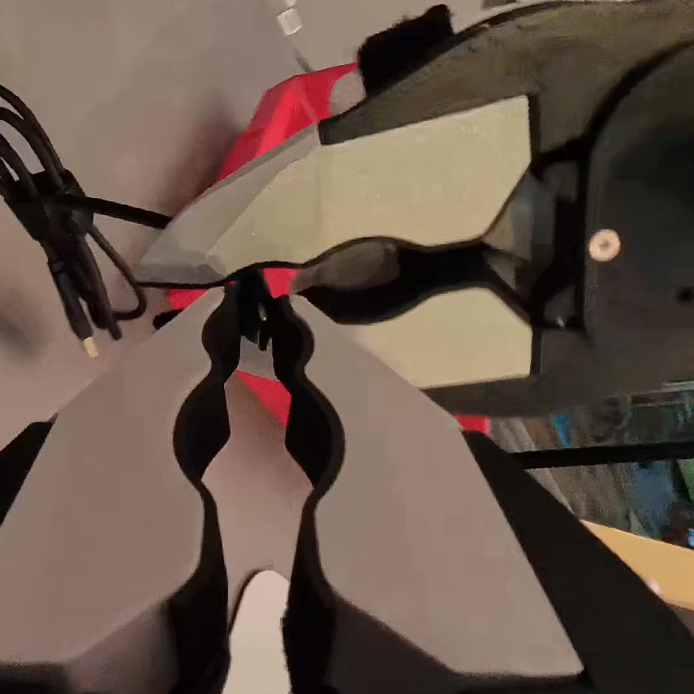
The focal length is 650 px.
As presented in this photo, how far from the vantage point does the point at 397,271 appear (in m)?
0.170

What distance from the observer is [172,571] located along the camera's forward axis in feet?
0.230

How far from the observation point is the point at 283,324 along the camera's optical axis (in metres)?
0.124

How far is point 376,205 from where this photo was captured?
142 millimetres

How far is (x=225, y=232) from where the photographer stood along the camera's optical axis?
14.2 centimetres

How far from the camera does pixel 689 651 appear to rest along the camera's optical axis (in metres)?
0.071

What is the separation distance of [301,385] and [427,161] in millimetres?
60

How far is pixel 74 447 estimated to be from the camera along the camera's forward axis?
85mm

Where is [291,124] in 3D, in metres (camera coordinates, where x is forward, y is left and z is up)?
(0.509, 0.049, 0.171)

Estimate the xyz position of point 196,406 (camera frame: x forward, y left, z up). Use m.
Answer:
(0.097, 0.024, -0.009)

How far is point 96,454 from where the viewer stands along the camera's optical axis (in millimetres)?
85
